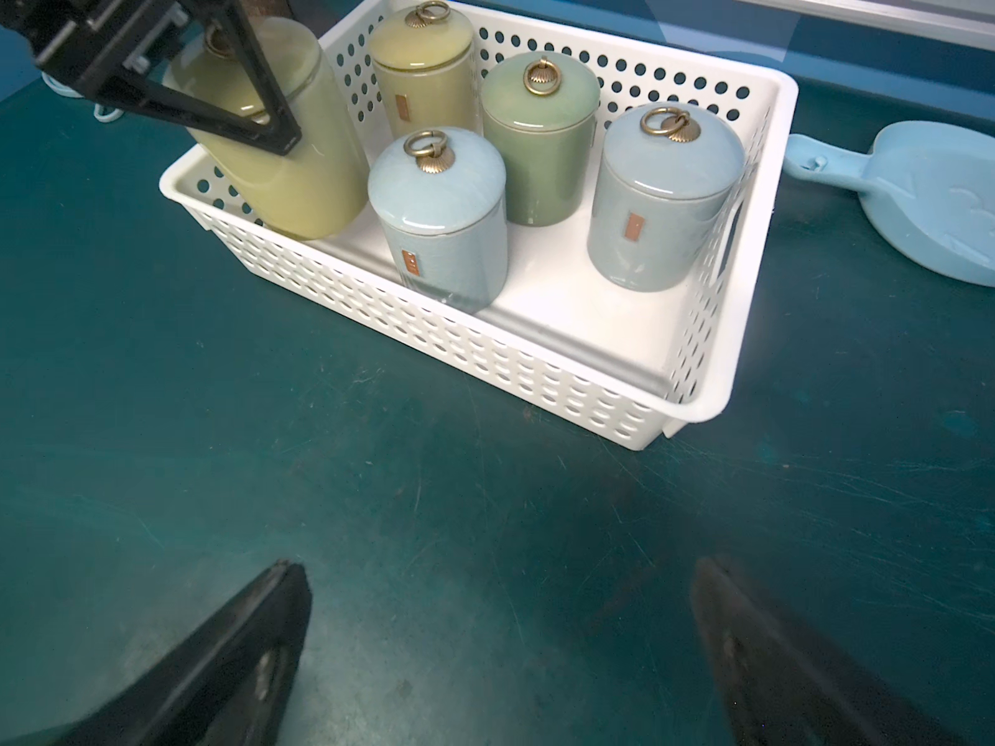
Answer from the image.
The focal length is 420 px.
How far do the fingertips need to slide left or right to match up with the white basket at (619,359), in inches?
3.2 inches to the right
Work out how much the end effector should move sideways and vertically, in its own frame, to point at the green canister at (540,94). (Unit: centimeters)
2.4 centimeters to the right / 10.8 centimeters up
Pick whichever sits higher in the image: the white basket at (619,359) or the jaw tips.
the white basket at (619,359)
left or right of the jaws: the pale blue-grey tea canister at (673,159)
right
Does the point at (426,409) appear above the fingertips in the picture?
yep
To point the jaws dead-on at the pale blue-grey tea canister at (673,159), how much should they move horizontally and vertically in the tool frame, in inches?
3.8 inches to the right / 2.9 inches up
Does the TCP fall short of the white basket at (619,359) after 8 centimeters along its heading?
yep
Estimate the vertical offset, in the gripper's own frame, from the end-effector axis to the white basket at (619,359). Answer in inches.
1.7 inches down
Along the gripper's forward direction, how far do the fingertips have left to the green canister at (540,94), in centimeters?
roughly 25.1 centimeters
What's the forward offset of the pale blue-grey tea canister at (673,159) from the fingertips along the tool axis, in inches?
roughly 8.0 inches
